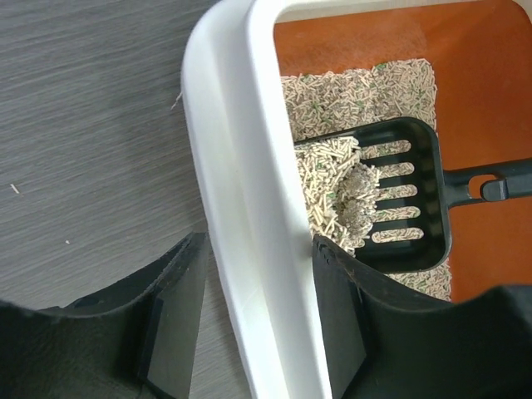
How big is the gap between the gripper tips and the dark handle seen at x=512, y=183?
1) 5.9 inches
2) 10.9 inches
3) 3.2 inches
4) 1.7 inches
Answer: 1)
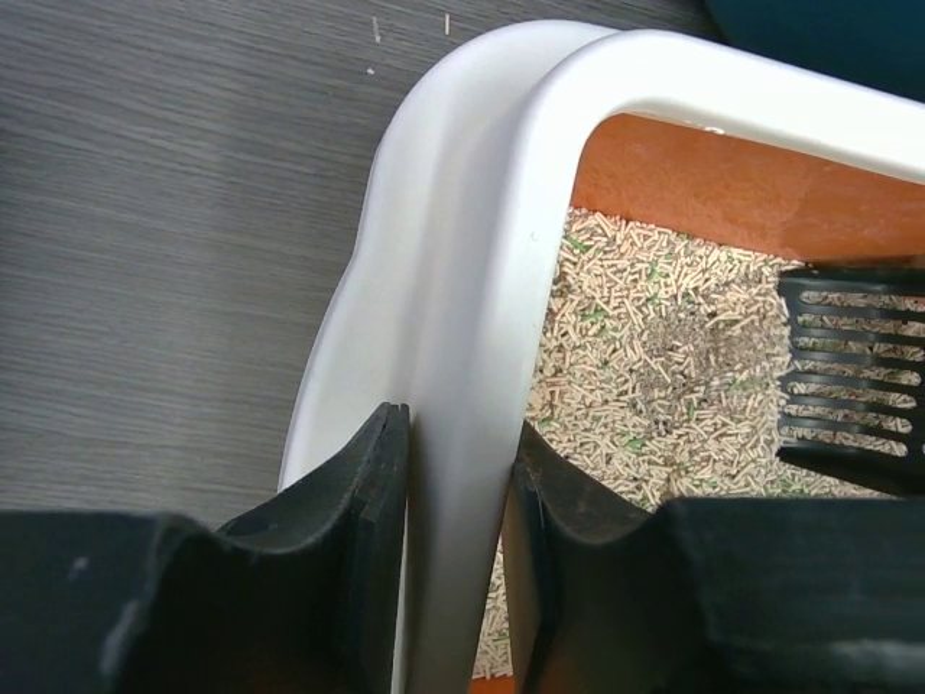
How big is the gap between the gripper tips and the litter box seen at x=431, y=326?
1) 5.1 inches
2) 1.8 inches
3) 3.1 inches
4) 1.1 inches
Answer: 4)
